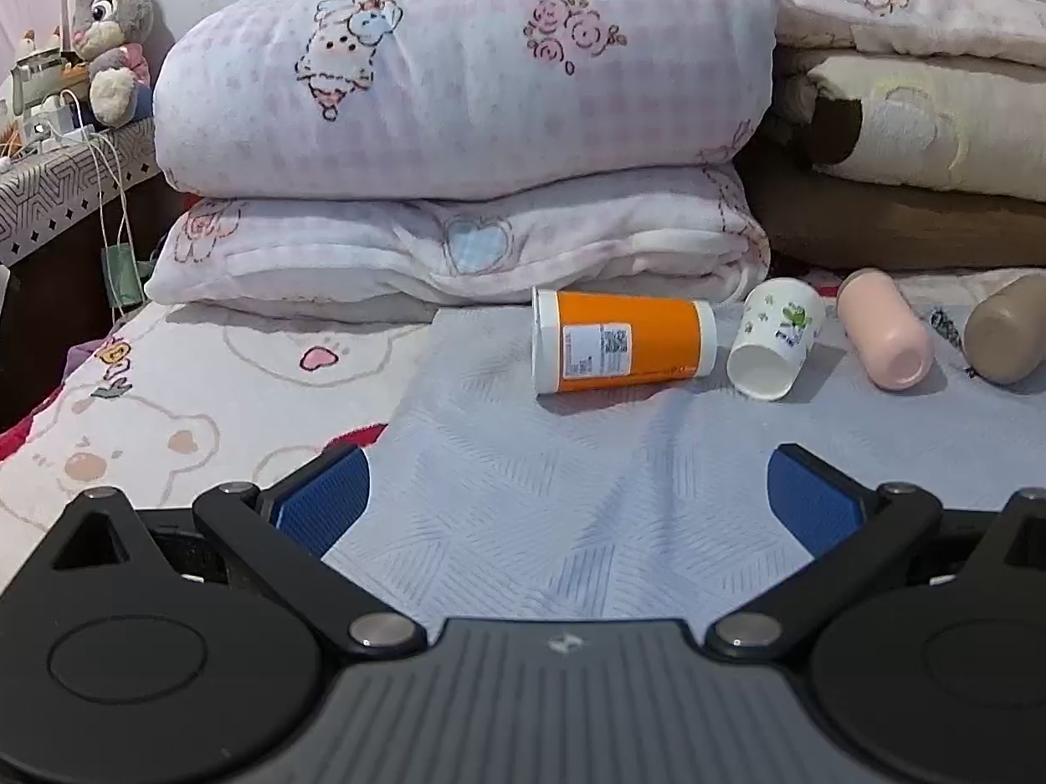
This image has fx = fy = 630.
A point one quarter of the way from the orange cup at (588, 340) toward the pink cup at (886, 332) lies on which side of the orange cup at (588, 340), right or left? -> right
If you push the pink cup at (886, 332) toward the centre of the photo, on which side of it are you, right or left? -> right
